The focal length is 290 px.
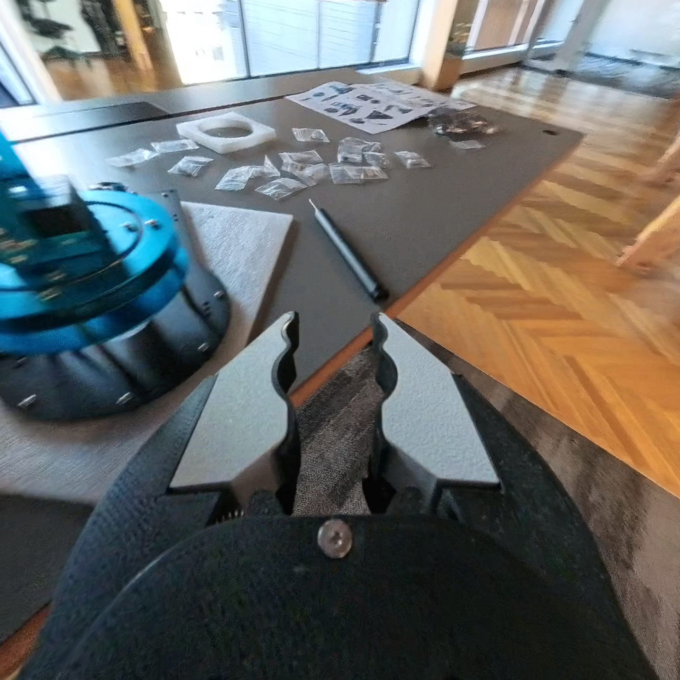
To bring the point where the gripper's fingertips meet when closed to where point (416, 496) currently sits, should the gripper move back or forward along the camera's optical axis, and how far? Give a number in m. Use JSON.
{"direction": "back", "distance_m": 0.093}

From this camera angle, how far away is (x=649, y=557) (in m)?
1.04

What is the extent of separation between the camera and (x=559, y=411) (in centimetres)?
138.4

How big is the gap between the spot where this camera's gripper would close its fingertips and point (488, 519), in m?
0.11

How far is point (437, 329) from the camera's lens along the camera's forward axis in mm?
1644

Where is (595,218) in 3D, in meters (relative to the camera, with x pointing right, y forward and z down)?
(2.388, 2.662, -1.132)

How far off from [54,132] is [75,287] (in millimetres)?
533

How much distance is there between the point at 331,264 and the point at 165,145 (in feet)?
1.24

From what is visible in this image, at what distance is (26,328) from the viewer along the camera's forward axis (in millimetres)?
138

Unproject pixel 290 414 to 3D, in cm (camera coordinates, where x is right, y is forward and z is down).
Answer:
(-1.4, 7.9, 2.1)

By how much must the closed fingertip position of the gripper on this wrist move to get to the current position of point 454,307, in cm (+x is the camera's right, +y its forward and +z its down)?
(71.1, 161.3, -19.0)

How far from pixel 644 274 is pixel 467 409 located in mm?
3116

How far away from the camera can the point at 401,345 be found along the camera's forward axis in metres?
0.11

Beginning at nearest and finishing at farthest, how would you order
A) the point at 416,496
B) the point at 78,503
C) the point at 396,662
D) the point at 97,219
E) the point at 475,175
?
the point at 396,662, the point at 416,496, the point at 78,503, the point at 97,219, the point at 475,175

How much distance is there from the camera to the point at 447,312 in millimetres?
1735

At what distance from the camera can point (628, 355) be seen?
5.401 feet

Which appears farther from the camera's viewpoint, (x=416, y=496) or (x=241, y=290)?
(x=241, y=290)

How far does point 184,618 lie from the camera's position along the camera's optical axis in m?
0.04

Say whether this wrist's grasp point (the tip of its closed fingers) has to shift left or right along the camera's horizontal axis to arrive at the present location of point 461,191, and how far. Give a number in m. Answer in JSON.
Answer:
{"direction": "right", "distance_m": 0.186}

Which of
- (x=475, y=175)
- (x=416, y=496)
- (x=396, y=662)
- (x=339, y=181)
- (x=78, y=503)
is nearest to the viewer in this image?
(x=396, y=662)

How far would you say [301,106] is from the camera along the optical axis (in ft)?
2.11

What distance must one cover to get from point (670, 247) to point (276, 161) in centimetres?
283.2

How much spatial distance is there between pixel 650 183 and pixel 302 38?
4.57 m

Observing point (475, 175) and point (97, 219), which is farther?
point (475, 175)

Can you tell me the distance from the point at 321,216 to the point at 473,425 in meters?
0.31

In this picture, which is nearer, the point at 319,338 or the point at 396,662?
the point at 396,662

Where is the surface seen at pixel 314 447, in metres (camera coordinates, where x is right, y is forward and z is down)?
(-0.107, 1.193, 0.451)
